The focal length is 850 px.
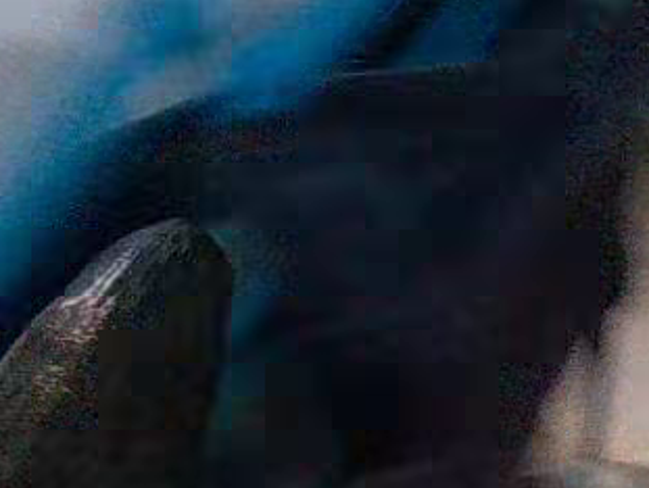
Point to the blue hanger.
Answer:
[303,59]

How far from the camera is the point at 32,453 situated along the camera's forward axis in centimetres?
6.4

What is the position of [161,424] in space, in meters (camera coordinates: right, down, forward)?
(-0.015, 0.017, 0.084)

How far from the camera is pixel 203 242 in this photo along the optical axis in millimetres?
100

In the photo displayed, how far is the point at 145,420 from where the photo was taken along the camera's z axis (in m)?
0.080

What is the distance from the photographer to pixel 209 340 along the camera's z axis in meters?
0.098

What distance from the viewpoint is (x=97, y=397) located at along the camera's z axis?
7.2cm

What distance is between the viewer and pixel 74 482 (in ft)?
0.222

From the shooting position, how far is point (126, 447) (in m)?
0.076

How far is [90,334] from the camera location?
0.073 metres

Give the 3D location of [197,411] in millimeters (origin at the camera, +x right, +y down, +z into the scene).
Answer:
(-13, 18, 94)

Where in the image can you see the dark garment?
(410,222)
